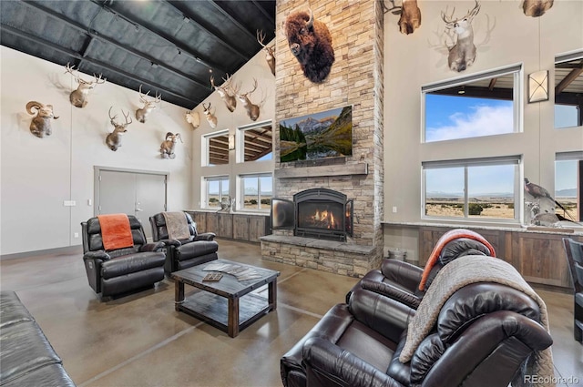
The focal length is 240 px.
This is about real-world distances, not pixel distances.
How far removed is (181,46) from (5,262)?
20.2ft

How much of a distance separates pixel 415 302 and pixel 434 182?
3.65m

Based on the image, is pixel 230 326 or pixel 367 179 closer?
pixel 230 326

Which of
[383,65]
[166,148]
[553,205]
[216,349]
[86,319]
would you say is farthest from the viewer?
[166,148]

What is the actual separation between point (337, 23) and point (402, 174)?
11.0 ft

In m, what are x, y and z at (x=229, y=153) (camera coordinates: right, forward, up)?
(-2.00, 7.78, 1.29)

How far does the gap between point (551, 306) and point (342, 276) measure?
8.76 ft

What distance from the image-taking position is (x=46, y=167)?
18.4 feet

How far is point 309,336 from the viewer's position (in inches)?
61.7

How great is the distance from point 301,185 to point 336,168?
0.94 metres

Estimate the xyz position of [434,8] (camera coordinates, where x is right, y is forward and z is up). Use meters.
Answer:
(2.72, 4.62, 3.53)

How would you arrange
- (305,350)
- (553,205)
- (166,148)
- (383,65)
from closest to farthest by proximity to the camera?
(305,350) → (553,205) → (383,65) → (166,148)

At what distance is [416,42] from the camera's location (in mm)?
4754

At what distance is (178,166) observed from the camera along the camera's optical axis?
27.3ft

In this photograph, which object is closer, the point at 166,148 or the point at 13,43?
the point at 13,43

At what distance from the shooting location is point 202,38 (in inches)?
247

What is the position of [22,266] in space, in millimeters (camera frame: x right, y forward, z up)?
(-5190, 4672, -1405)

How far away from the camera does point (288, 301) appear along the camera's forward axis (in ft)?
10.5

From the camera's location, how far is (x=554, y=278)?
3.43 metres

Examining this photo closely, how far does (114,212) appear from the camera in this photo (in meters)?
6.77

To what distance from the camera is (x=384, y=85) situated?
5.07 meters

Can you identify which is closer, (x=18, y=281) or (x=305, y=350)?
(x=305, y=350)

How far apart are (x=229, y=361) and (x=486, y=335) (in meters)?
1.97
